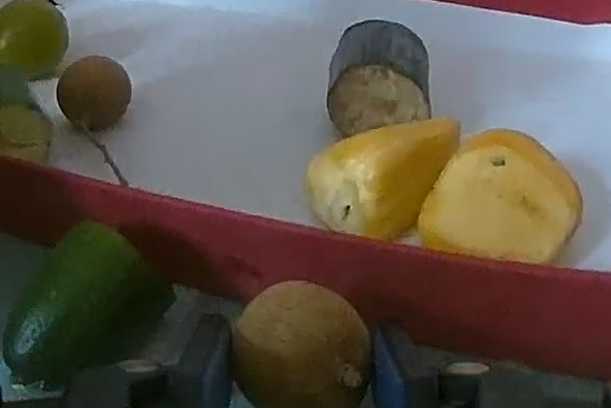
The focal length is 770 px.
I'm curious how wide the round brown fruit @ (93, 95) is.

27 mm

distance from camera to the round brown fruit @ (93, 95)?
Options: 265 mm | 470 mm | 834 mm | 149 mm

265 mm

